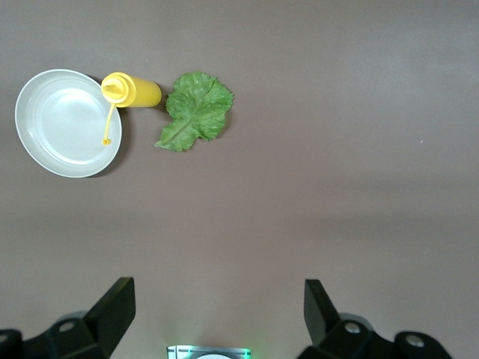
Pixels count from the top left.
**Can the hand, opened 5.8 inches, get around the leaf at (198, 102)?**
yes

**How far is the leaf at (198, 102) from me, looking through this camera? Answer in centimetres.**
52.5 centimetres

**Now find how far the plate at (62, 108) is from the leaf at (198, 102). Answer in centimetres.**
26.2 centimetres

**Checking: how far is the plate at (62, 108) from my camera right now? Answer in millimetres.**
544 millimetres

